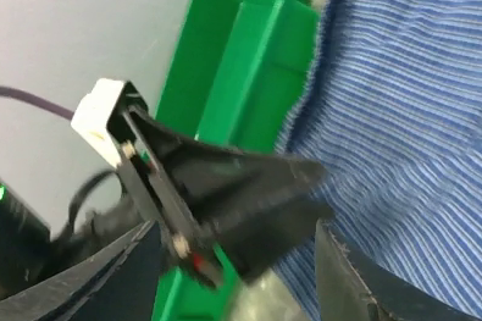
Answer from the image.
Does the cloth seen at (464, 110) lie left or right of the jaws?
right
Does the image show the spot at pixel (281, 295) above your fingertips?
no
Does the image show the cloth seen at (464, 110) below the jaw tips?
no
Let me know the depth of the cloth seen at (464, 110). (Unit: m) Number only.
0.257
